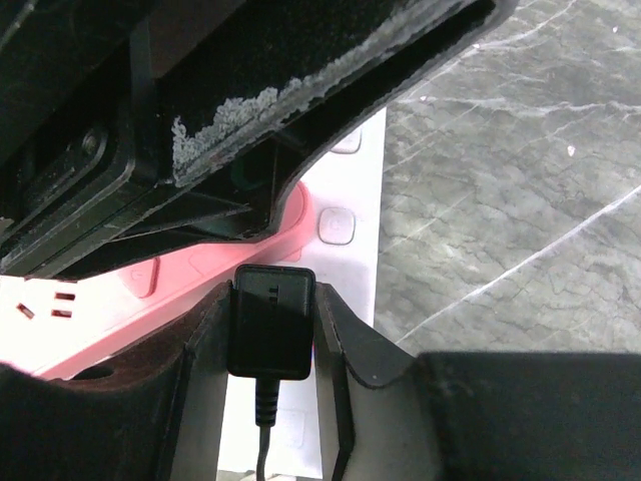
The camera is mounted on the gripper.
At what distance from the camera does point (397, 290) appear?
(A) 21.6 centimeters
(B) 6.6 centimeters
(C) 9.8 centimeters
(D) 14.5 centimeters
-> A
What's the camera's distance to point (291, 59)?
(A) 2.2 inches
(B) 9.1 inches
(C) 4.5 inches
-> A
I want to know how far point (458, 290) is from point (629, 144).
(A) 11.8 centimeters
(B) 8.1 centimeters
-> A
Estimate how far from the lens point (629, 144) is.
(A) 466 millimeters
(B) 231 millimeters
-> B
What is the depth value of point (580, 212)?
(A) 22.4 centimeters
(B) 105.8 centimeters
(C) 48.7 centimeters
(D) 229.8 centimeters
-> A
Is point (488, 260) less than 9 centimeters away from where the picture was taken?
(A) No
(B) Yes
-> A
